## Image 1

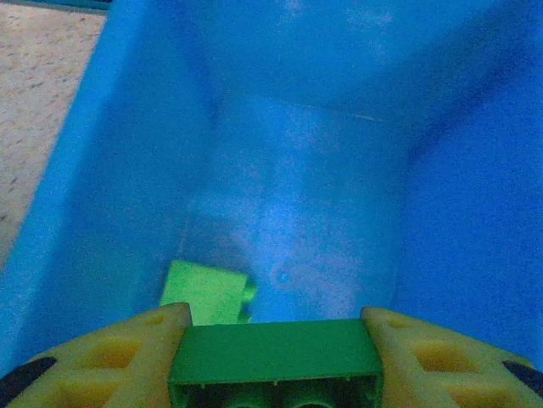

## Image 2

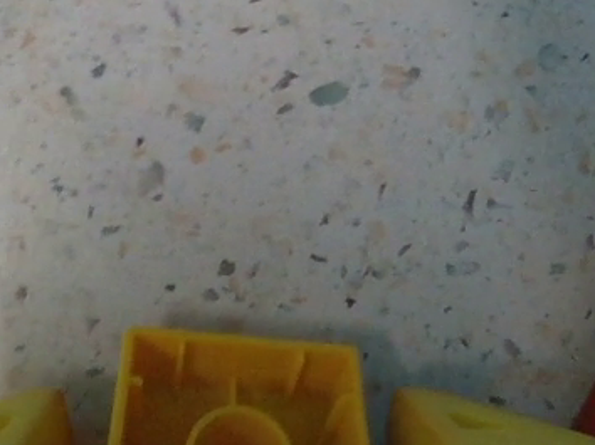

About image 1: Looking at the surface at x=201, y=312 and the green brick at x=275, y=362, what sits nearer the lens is the green brick at x=275, y=362.
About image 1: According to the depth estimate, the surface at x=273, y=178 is 20.5 centimetres from the camera.
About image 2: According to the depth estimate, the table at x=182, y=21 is 9.2 centimetres from the camera.
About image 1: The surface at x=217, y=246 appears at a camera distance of 19.4 centimetres.
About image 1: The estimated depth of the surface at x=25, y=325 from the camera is 8.0 centimetres.
